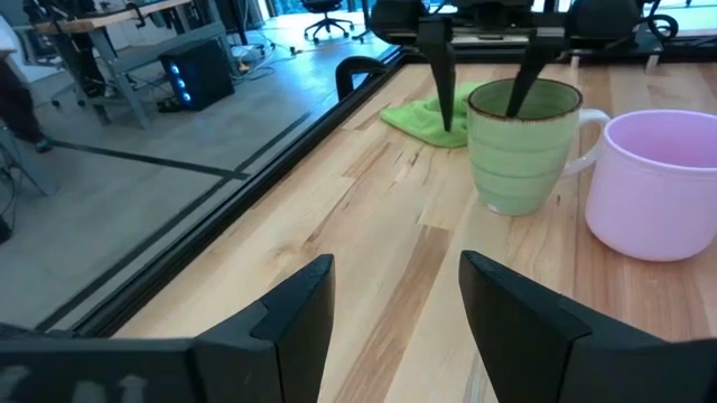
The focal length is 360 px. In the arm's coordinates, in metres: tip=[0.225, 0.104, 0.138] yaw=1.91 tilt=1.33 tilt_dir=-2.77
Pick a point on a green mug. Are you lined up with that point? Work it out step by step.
Green mug: at (521, 146)
Where the gripper would land, going straight down: below the image
Error right in the image ≈ 0.106 m
Error up in the image ≈ 0.177 m
Image right, in the arm's axes = (cos(yaw), sin(yaw)) = (cos(1.91), sin(1.91)) = (-0.333, 0.943)
Image up, in the arm's axes = (-sin(yaw), cos(yaw)) = (-0.943, -0.333)
Move = error right × image right + error up × image up = 0.106 × (-0.333, 0.943) + 0.177 × (-0.943, -0.333) = (-0.202, 0.041) m
Target = tip + move = (0.225, 0.104) + (-0.202, 0.041) = (0.023, 0.145) m
Distance to move = √((-0.202)² + 0.041²) = 0.206 m
Lined up (within 0.02 m)? 0.206 ≥ 0.02, so no
